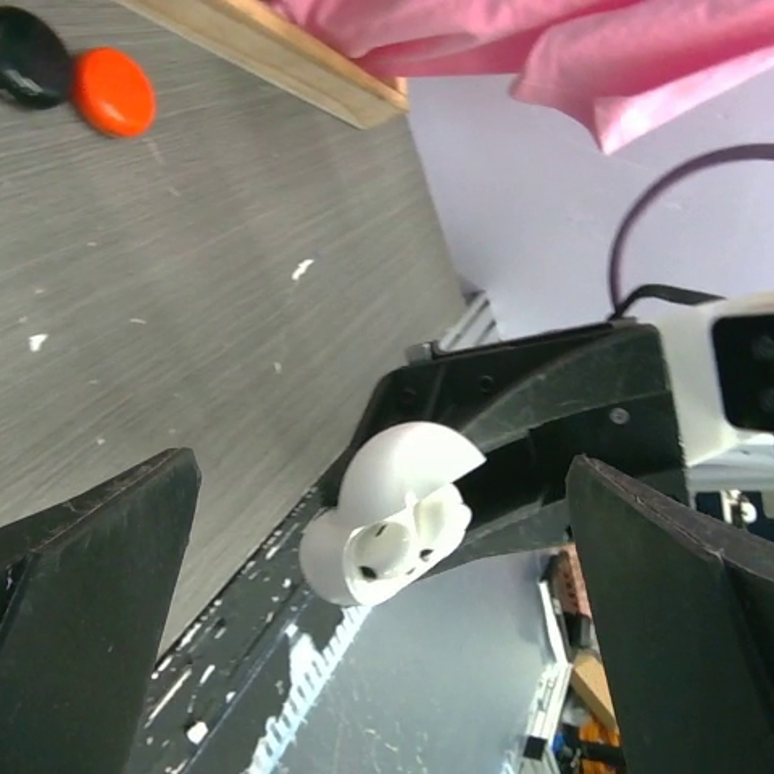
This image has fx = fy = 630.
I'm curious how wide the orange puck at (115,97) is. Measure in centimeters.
4.7 centimeters

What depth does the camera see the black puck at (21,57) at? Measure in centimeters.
31.5 centimeters

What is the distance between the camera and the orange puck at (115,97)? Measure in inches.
14.1 inches

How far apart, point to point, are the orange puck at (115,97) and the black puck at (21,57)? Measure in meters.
0.052 meters

